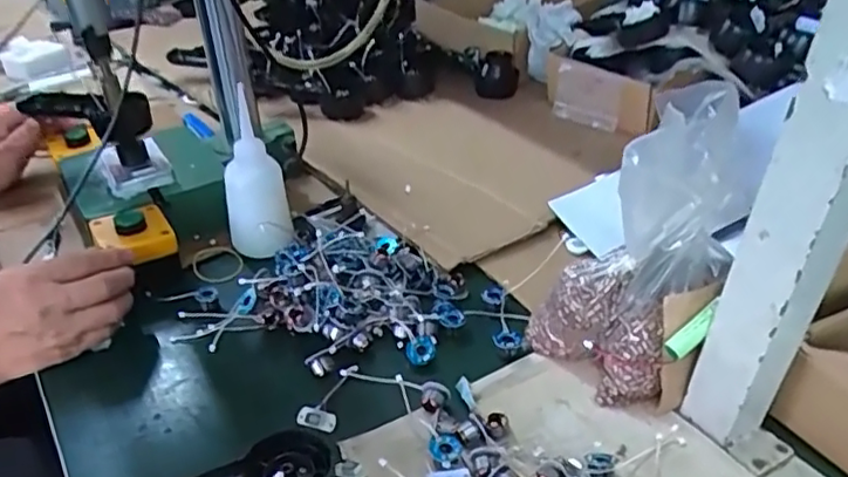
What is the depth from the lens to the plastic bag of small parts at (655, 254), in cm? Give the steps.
Opposite edges: (731, 84), (575, 360)
Physical size across the line of sight: about 22.7 cm
Apparent size = sqrt((731 - 575)^2 + (360 - 84)^2) = 317 px
Focal length: about 690 px
Depth = focal length * physical size / apparent size = 690 * 22.7 / 317 = 49.4 cm
